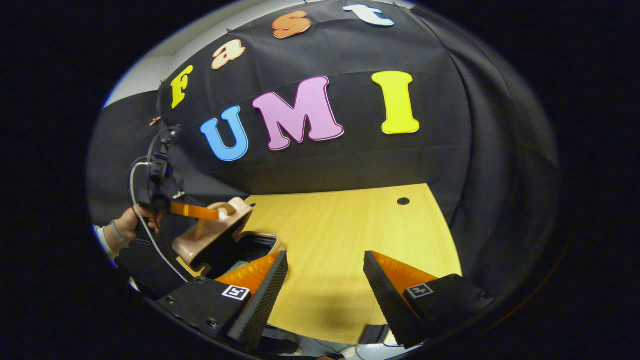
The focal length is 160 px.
Q1. depth from camera for the surface at <353, 298>
A rough figure will do.
A1. Around 12 inches

Q2. The surface at <365, 97> further away than the surface at <237, 110>?
A2. No

Q3. In this picture, how far from the camera is the surface at <350, 225>? A rough figure will do.
A3. Around 22 inches

Q4. Give me the depth of the surface at <238, 80>. A rough figure will do.
A4. Around 20 inches

Q5. From where this photo was taken, how far away is the surface at <376, 242>? A rough figure will do.
A5. Around 18 inches

Q6. Give me the range from the camera to the surface at <389, 155>. A rough figure will do.
A6. Around 24 inches

